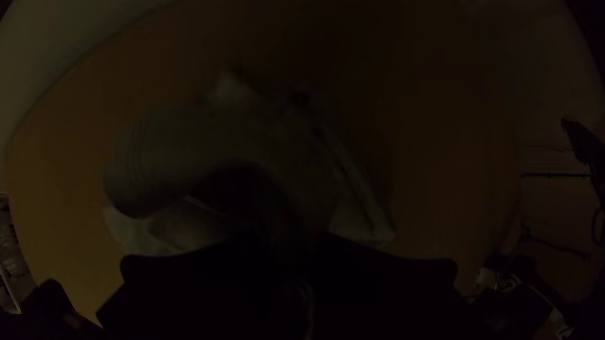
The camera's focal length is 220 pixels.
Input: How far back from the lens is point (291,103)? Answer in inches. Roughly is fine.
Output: 8 in
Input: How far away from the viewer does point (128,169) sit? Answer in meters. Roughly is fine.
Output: 0.17 m
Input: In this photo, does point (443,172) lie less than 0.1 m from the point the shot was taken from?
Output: no
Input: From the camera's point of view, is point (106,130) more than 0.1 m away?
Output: yes
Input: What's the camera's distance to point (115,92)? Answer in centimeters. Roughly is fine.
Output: 20 cm
